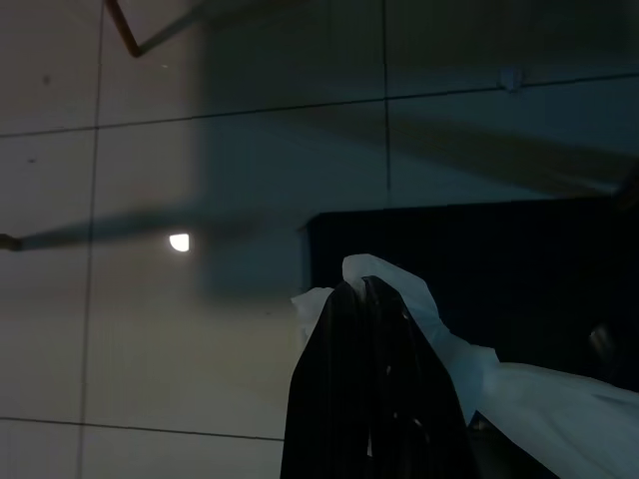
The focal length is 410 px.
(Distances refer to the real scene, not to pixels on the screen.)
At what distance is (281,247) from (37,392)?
0.570 metres

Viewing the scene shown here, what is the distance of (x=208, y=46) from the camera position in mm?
786

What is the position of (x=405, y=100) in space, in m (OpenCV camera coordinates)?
(0.137, -0.240, 0.691)

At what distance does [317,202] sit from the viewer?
69.8 centimetres

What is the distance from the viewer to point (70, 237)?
2.619 ft

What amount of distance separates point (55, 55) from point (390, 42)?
0.700 metres

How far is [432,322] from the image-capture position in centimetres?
12.4

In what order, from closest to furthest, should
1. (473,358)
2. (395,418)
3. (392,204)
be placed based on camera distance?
1. (395,418)
2. (473,358)
3. (392,204)

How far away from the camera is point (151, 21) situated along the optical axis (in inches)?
31.68

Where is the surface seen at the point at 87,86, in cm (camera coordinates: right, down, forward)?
(-49.4, -31.6, 81.7)

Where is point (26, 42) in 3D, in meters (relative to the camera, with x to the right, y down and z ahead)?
(-0.647, -0.425, 0.854)

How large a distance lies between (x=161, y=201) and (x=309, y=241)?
0.310m

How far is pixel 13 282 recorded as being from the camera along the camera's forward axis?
0.811m

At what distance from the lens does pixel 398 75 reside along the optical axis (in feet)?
2.297

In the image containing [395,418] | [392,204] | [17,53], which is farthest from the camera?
[17,53]

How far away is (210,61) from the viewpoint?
783 millimetres

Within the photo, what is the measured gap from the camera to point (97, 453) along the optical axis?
73.9cm

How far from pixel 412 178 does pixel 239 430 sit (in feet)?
1.696

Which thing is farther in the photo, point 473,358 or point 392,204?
point 392,204

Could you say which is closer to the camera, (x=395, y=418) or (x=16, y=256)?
(x=395, y=418)

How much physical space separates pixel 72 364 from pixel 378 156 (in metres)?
0.702

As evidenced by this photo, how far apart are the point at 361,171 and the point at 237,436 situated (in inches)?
19.66
